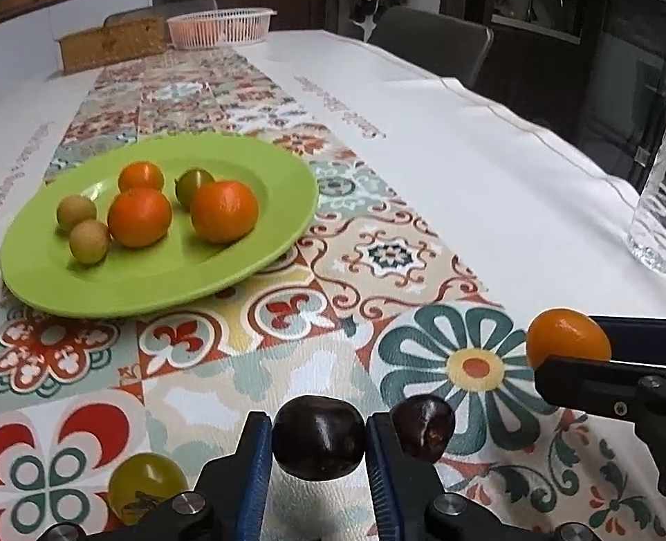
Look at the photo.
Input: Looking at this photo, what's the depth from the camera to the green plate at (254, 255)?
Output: Approximately 21.5 cm.
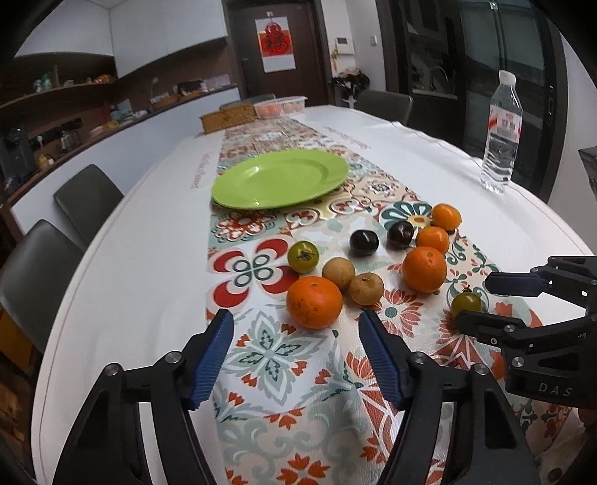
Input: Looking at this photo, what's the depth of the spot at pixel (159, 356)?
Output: Approximately 16.0 cm.
